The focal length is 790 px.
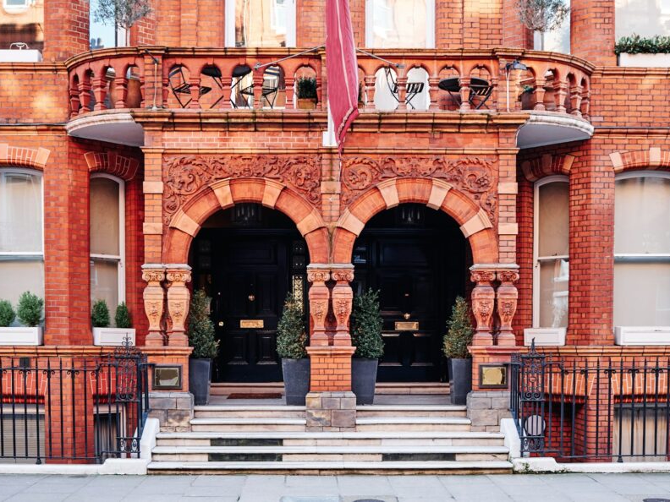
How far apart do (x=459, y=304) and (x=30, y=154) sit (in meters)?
6.16

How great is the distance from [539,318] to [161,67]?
6348mm

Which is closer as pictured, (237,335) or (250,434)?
(250,434)

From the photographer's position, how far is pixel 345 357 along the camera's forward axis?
32.4 ft

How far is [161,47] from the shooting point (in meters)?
9.85

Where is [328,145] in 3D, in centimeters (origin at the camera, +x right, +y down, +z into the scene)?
(-8, -132, 991)

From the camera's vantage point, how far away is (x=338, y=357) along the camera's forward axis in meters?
9.87

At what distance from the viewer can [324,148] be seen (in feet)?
32.7

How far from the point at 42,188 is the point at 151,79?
2300 millimetres

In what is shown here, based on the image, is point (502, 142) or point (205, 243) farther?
point (205, 243)

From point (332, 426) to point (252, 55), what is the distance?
15.6ft

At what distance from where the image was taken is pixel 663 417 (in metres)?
11.1

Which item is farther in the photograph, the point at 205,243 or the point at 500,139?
the point at 205,243

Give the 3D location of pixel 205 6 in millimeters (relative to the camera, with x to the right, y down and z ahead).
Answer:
(-1837, -3486, 11233)

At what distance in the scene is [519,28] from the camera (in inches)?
435

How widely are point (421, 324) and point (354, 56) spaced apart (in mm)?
5257

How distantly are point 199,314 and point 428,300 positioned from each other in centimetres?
387

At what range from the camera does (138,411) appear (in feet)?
30.6

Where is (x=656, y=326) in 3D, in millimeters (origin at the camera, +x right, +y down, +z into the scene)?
(4462, 1052, 11001)

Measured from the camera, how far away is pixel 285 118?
992cm

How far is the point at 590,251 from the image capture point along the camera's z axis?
35.4 ft
